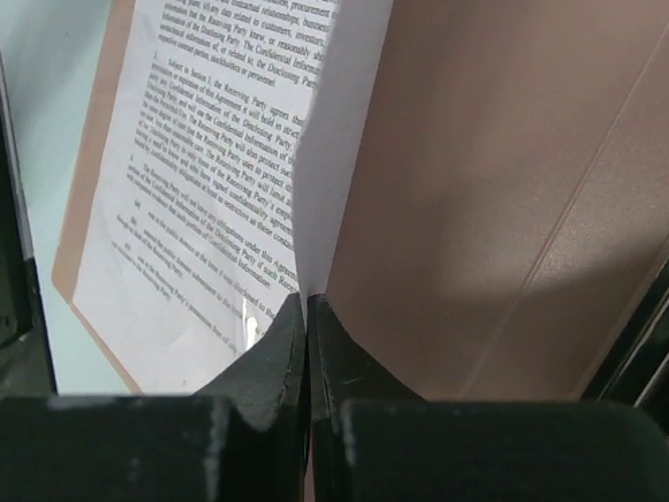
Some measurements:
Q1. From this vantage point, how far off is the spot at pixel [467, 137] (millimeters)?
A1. 130 millimeters

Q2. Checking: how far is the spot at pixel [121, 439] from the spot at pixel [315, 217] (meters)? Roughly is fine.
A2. 0.13 meters

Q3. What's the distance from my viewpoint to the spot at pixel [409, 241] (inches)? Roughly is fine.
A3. 6 inches

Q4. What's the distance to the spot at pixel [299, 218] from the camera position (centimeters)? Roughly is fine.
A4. 16 centimeters

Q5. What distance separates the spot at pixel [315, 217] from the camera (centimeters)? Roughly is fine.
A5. 16 centimeters

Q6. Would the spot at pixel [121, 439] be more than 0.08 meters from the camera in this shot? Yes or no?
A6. no

